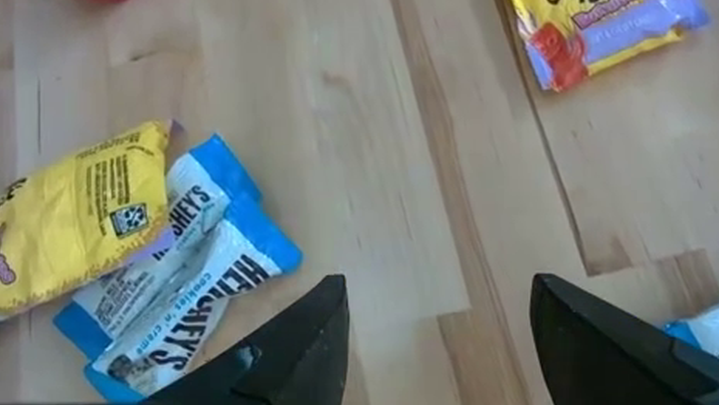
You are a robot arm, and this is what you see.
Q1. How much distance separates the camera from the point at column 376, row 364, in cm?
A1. 18.2 cm.

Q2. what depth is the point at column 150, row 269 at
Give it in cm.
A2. The depth is 18.9 cm.

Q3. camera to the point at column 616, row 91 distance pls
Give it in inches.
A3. Roughly 7.6 in from the viewpoint.

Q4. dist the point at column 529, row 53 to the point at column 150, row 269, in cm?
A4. Somewhere around 16.7 cm.

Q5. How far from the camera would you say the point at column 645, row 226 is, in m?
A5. It's about 0.177 m away.

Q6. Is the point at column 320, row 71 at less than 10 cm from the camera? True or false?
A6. False

